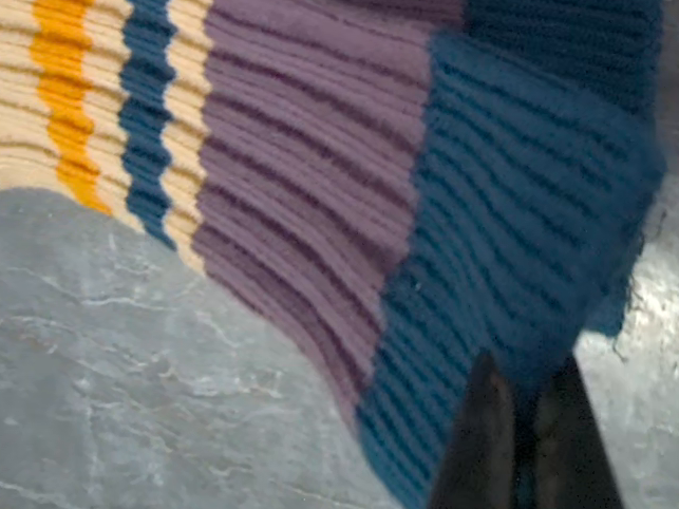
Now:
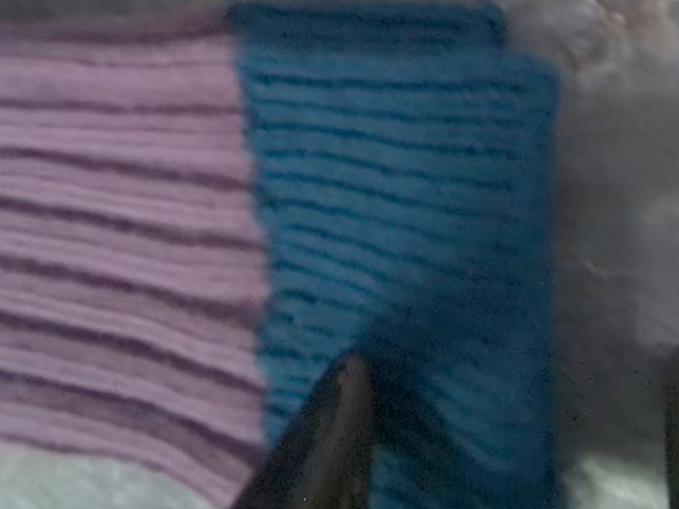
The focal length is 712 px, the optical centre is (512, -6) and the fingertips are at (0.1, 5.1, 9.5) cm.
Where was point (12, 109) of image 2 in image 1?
[269, 35]
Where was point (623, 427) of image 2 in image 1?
out of view
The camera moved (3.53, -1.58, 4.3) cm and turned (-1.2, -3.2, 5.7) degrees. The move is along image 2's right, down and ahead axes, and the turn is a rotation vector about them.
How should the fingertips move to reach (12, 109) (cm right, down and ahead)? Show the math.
Match in image 1: (269, 35)
Lens distortion: small
Corrected for the turn = (269, 35) rotated by (1.2, 3.2, -5.7) degrees = (317, 41)
Parallax in x = 317 − 12 = 305 px
Pixels from centre = 317 − 512 = -195 px
Depth = (focal length × move right − pixels from centre × move ahead) / parallax = (712 × 3.53 − (-195) × 4.3) / 305 = (2513.36 − (-838.5)) / 305 = 3351.86 / 305 = 11.0 cm
Right of the camera = (x − centre x) × depth / focal length = (12 − 512) × 11.0 / 712 = -7.7 cm
Down from the camera = (y − centre y) × depth / focal length = (109 − (-6)) × 11.0 / 712 = 1.8 cm
From the fingertips = (right, down, depth) − fingertips = (-7.7, 1.8, 11.0) − (0.1, 5.1, 9.5) = (-7.8, -3.3, 1.5) cm
Would closing now pinch that exact spot? no
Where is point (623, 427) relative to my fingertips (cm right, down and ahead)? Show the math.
Match in image 1: out of view, so can't triangulate
Depth ≈ 10.0 cm
Right of the camera ≈ 1.6 cm
Down from the camera ≈ 5.7 cm
From the fingertips = (right, down, depth) − fingertips = (1.6, 5.7, 10.0) − (0.1, 5.1, 9.5) = (1.5, 0.6, 0.5) cm
Would closing now pinch that exact spot? yes
